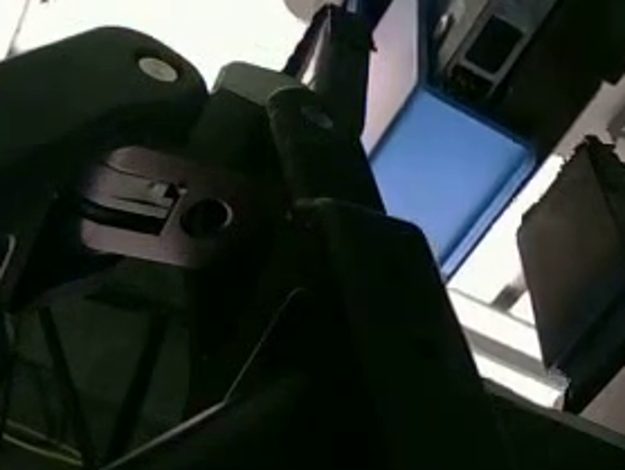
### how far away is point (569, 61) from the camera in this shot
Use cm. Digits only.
12.7

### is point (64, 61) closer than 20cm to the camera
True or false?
True

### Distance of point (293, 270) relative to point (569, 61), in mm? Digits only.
60

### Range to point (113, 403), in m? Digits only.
1.327

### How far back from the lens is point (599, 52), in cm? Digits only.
12.6

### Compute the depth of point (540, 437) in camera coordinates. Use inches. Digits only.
3.4

